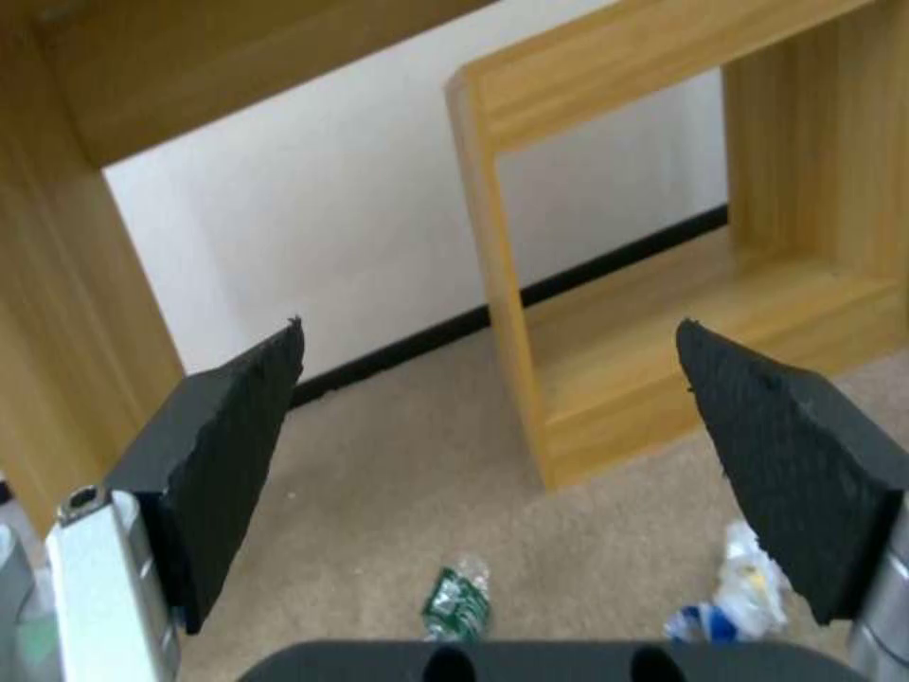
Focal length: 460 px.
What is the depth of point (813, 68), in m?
0.707
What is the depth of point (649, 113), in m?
1.157
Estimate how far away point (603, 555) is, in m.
0.587
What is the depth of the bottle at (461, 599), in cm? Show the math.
Real size ≈ 7.7 cm
Endpoints: (426, 601), (490, 598)
Apparent size = sqrt((490 - 426)^2 + (601 - 598)^2) = 64 px
Depth = focal length * real size / apparent size = 460 * 7.7 / 64 = 55.3 cm
